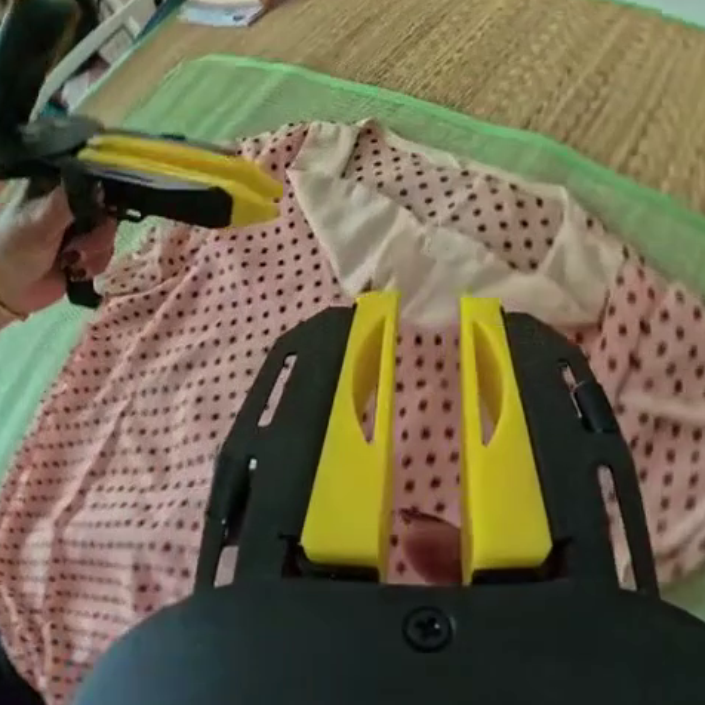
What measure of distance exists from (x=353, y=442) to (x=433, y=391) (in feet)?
0.701

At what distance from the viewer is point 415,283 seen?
31.7 centimetres

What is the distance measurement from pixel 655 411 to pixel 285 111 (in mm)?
497

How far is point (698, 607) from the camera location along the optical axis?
178 mm

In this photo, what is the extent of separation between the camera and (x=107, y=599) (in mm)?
329

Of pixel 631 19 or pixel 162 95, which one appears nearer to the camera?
pixel 631 19

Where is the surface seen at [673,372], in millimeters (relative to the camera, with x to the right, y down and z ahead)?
(204, 18, 215)

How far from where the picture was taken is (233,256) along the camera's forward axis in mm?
390

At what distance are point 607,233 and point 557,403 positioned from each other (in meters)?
0.257

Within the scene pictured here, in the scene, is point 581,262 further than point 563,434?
Yes

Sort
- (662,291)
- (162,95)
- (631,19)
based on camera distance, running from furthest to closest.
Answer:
(162,95), (631,19), (662,291)

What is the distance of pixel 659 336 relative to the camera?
21.9 cm

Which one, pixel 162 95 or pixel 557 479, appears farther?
pixel 162 95

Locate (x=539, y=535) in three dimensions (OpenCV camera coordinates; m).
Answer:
(0.029, 0.031, 0.060)

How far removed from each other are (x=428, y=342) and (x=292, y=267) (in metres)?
0.150

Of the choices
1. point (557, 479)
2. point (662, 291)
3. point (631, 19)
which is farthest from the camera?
point (631, 19)

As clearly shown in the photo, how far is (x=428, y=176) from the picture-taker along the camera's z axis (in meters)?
0.345

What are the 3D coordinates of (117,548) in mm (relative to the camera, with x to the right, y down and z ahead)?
(-213, 174, 324)

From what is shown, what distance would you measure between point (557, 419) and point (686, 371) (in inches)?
8.62

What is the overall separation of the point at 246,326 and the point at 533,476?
13.08 inches

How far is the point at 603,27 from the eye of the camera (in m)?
0.325

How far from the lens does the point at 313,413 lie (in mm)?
84

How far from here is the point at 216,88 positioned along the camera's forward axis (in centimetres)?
54.4
